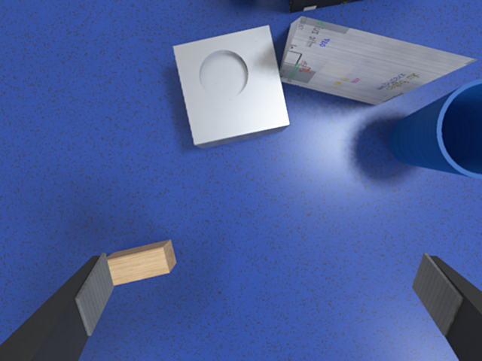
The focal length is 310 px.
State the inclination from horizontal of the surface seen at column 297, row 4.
Approx. 90°
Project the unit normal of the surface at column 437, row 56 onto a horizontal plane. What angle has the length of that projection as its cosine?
Approx. 0°
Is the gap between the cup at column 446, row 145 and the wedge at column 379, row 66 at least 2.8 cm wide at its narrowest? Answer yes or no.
No
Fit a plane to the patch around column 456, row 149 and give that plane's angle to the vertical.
Approx. 6°
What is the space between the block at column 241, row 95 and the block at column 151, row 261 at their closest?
Approx. 9.4 cm
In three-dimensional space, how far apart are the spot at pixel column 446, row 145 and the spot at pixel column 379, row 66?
Approx. 12.4 cm
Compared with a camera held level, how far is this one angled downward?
Approx. 87°
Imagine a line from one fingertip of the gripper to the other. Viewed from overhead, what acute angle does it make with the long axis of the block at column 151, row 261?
Approx. 13°
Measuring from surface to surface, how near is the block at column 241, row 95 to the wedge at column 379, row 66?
Approx. 0.5 cm
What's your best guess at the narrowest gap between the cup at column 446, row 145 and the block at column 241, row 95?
Approx. 9.6 cm
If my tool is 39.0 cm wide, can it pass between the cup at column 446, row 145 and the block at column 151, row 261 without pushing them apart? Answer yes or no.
No
